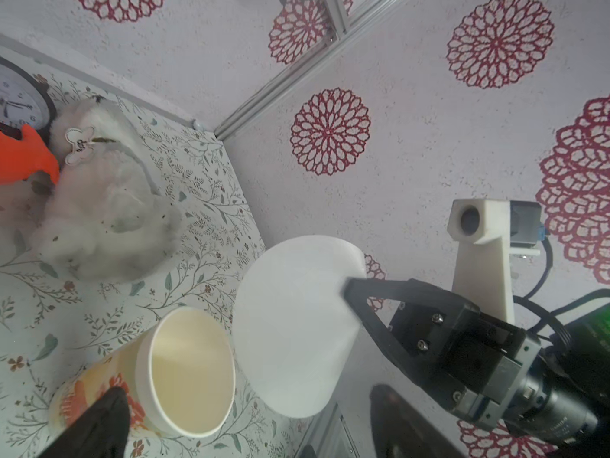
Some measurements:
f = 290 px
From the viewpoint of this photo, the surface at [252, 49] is 65.9 centimetres away.
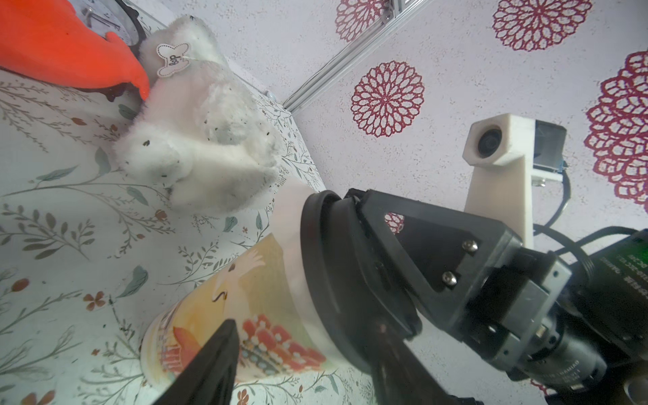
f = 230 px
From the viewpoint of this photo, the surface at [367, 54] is 69.6 centimetres away.
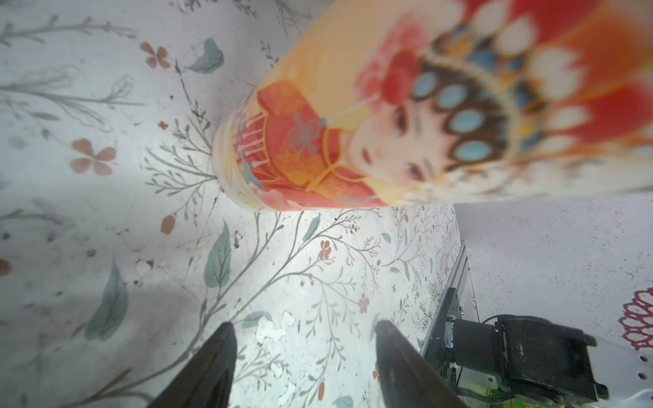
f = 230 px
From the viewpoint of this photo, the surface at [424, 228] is 35.8 centimetres away.
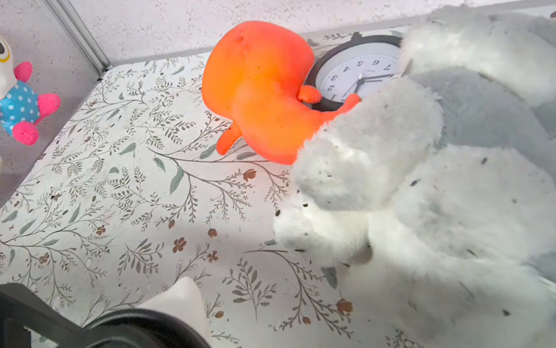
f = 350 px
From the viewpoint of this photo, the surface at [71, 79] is 70.2 centimetres away.
